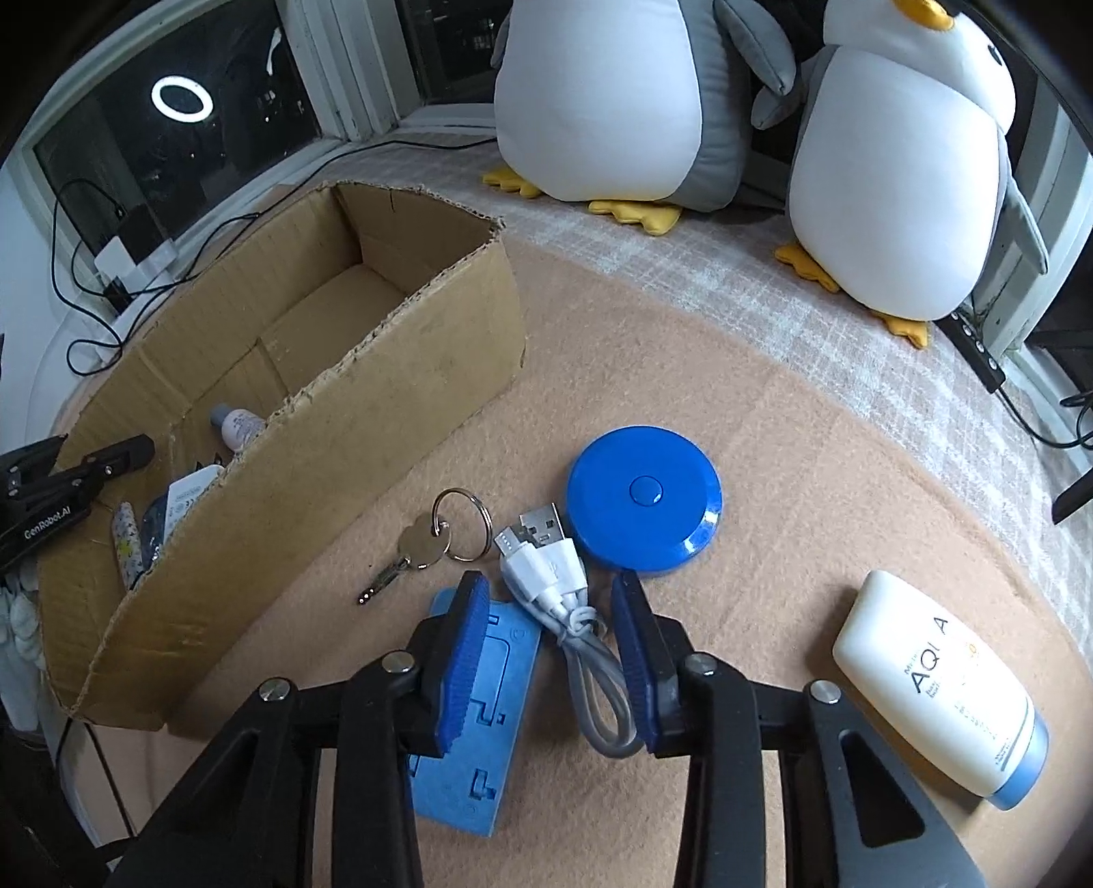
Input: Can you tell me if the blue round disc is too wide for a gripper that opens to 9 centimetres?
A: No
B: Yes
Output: A
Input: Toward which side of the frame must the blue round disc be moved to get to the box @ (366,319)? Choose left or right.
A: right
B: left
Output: B
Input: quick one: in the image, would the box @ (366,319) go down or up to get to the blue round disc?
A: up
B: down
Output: B
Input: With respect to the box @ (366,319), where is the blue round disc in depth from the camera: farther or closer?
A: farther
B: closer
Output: B
